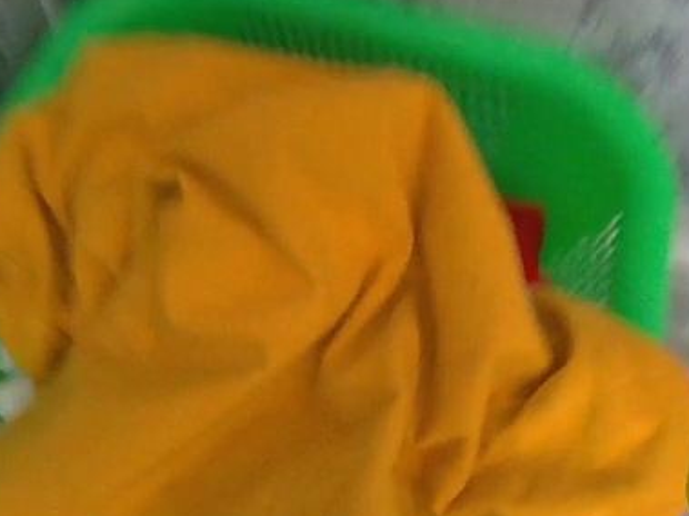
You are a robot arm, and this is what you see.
In the left-right direction, the yellow-orange tee located at 268,304 is displaced from the claw by 2.2 centimeters left.
Taken left-right from the claw, the green basket located at 593,175 is located 11.0 centimeters right.
The gripper's remaining advance to be level with the yellow-orange tee located at 268,304 is 12.0 centimeters.
